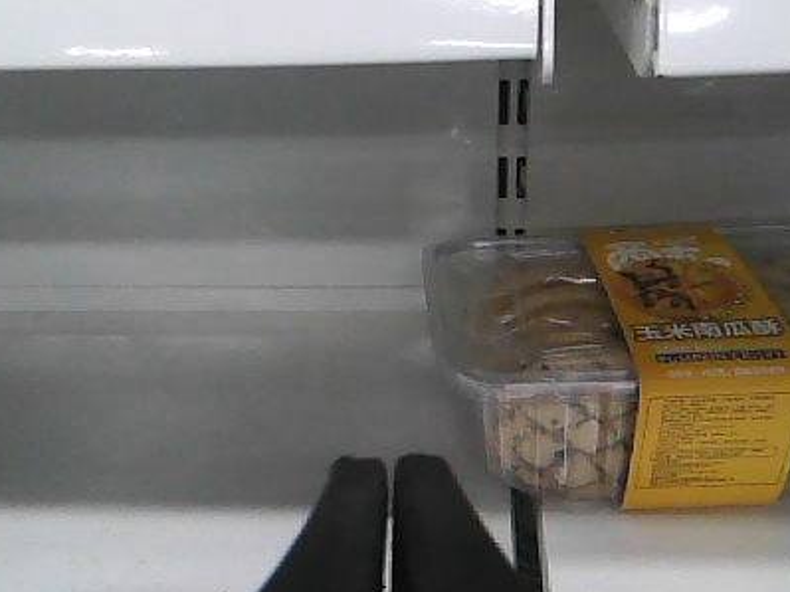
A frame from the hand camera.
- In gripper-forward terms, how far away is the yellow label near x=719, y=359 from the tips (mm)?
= 266
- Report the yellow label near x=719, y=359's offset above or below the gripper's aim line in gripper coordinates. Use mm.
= 106 down
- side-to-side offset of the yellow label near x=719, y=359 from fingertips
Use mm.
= 143 right
